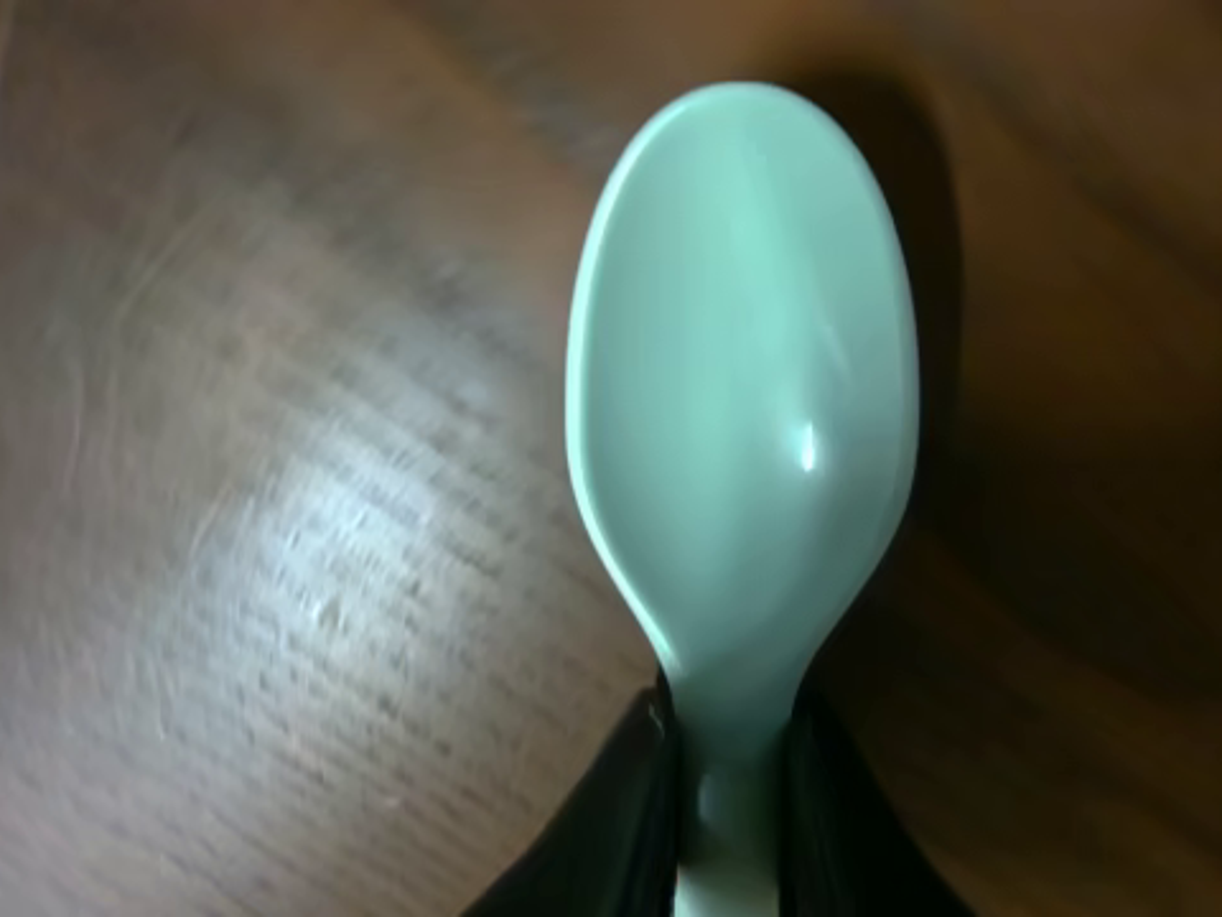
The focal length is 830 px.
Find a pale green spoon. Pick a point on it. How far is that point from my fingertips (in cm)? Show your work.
Where the fingertips would meet: pixel (721, 758), depth ≈ 9.5 cm
Pale green spoon: pixel (744, 342), depth ≈ 8.1 cm
Forward = object depth - fingertip depth = 8.1 - 9.5 = -1.4 cm
Right of the fingertips ≈ 0.2 cm
Down from the fingertips ≈ -4.6 cm
Total distance = √(forward² + right² + down²) = √((-1.4)² + 0.2² + (-4.6)²) = 4.8 cm
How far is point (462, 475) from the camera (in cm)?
9.0
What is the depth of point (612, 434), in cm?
8.4
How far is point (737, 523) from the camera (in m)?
0.086
